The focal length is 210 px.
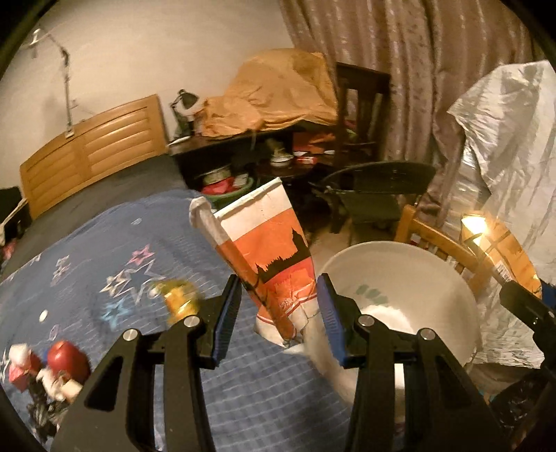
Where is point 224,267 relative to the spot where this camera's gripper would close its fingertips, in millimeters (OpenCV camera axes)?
(-97, 28, 229)

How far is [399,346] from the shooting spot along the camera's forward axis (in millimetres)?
63

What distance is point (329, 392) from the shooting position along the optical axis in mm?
176

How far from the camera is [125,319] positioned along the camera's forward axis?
252 mm

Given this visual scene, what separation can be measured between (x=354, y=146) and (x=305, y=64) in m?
0.71

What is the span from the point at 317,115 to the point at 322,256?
31.30 inches

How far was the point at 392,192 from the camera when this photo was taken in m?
0.71

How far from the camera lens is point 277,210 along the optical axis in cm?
12.5

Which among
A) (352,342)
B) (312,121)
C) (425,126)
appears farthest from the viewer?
(312,121)

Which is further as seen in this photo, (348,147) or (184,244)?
(348,147)

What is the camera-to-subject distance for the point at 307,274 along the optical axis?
131 mm

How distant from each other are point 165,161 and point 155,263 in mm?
1114

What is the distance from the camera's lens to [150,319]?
0.25 metres

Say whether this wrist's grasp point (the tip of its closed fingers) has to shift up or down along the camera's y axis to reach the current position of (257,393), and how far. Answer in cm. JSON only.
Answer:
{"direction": "down", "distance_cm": 13.4}

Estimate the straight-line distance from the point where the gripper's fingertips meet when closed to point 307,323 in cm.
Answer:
3.4

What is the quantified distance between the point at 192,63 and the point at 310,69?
97.0 cm

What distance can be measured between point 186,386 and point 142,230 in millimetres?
567

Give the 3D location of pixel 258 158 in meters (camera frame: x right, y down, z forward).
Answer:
(-0.141, -0.464, 1.295)

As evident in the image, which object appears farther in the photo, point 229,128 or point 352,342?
point 229,128

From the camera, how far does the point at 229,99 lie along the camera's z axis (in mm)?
1303

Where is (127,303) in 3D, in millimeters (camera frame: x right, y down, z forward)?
(-265, 124, 283)

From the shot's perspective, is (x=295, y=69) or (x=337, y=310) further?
(x=295, y=69)

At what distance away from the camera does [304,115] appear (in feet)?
3.53

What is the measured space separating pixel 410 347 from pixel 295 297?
0.08 meters

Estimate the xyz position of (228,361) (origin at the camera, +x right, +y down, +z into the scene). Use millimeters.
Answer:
(-58, 146, 201)

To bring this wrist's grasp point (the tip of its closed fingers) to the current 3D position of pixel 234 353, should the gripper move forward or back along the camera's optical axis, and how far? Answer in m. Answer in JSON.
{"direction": "forward", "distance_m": 0.080}

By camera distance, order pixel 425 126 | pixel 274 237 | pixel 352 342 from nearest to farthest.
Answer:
pixel 352 342 < pixel 274 237 < pixel 425 126
